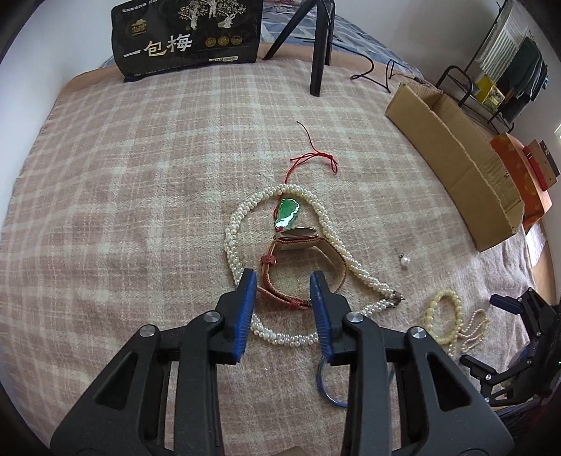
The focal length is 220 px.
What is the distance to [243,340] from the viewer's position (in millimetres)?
72

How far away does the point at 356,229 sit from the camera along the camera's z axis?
0.584 ft

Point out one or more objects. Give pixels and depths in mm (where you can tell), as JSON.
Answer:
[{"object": "jade pendant", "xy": [288, 212], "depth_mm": 175}, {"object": "watch", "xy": [298, 267], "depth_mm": 157}, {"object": "pearl necklace", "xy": [232, 227]}]

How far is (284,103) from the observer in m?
0.239

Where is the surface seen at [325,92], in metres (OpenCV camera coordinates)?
(0.065, -0.187, 0.269)

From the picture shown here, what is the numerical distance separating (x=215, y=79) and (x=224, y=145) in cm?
14.3

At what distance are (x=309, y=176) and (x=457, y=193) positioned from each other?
0.202m

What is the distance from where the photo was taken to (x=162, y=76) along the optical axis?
0.787 feet

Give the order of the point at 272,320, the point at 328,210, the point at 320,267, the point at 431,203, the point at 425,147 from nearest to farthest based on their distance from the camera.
1. the point at 272,320
2. the point at 320,267
3. the point at 328,210
4. the point at 431,203
5. the point at 425,147

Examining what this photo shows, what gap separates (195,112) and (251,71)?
0.129 m

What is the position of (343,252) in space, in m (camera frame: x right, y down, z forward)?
(0.048, 0.023, 0.162)

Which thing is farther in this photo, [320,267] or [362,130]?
[362,130]

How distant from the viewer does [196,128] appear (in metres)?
0.198

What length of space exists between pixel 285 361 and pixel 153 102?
0.312 m

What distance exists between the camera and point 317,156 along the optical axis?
20.6 centimetres

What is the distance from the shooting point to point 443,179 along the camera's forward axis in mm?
223

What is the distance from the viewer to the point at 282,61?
0.300m

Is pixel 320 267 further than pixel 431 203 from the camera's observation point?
No
